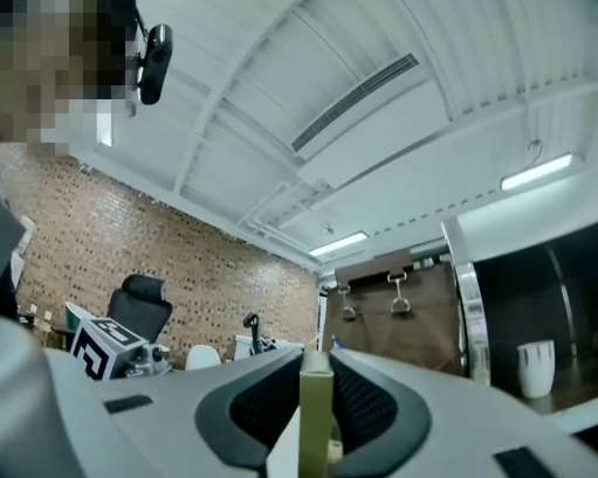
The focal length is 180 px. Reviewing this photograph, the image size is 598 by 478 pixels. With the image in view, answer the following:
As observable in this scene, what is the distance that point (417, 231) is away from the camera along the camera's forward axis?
9.172 ft

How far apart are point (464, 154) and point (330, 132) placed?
1743 millimetres

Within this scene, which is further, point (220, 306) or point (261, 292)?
point (261, 292)

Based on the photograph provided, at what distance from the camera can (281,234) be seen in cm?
331.6

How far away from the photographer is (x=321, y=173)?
191.5 centimetres

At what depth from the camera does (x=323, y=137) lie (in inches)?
62.12

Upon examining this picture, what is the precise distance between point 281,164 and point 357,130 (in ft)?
3.69

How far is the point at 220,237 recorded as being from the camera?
294.5cm

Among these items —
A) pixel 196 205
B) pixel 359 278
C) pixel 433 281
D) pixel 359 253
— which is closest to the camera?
pixel 433 281

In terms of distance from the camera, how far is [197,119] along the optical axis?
163.2 cm

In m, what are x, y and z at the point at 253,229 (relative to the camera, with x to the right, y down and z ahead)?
(-0.859, -0.181, 3.310)

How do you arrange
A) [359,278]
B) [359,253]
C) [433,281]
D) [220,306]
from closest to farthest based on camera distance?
1. [433,281]
2. [359,278]
3. [220,306]
4. [359,253]

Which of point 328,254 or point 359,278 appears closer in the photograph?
point 359,278

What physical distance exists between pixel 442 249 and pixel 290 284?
3.48 m

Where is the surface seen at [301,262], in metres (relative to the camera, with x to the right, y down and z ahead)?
(0.046, 0.507, 3.800)

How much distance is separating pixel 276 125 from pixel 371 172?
1213mm

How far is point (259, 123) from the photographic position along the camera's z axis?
1870mm

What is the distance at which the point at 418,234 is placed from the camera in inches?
110.25

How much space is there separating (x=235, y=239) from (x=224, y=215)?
1.522ft

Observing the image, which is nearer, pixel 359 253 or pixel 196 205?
pixel 196 205

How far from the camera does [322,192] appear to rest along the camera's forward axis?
2.51m

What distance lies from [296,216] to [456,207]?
107.65 inches

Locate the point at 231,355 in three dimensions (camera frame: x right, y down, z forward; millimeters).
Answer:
(-1082, 1760, 2305)
